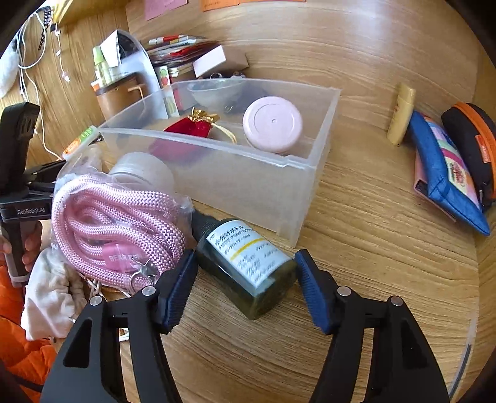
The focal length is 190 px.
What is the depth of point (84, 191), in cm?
9.7
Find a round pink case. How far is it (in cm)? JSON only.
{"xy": [272, 122], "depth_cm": 17.5}
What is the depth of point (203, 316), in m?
0.11
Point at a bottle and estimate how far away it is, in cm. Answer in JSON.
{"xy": [254, 273], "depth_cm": 9.0}
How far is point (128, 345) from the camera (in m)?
0.09
